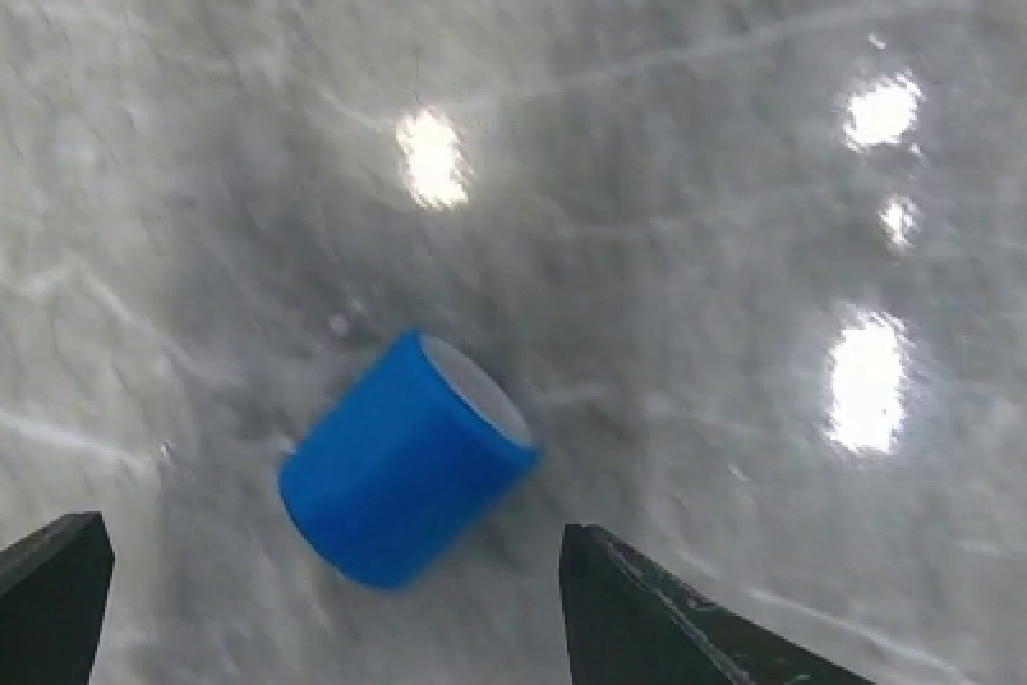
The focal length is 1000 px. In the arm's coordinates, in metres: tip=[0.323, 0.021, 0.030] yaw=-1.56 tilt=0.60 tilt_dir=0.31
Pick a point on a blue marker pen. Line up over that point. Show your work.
Blue marker pen: at (412, 461)
Spot straight below the gripper: (332, 544)
Error right in the picture ~ 0.012 m
Error up in the picture ~ 0.015 m
Picture right, in the arm's axes = (cos(yaw), sin(yaw)) = (cos(-1.56), sin(-1.56)) = (0.011, -1.000)
Picture up, in the arm's axes = (-sin(yaw), cos(yaw)) = (1.000, 0.011)
Move = error right * picture right + error up * picture up = 0.012 * (0.011, -1.000) + 0.015 * (1.000, 0.011) = (0.015, -0.012) m
Goal = tip + move = (0.323, 0.021) + (0.015, -0.012) = (0.338, 0.009) m
Distance to move = sqrt(0.015**2 + (-0.012)**2) = 0.019 m
Lined up before the move (within 0.02 m)? 0.019 < 0.02, so yes
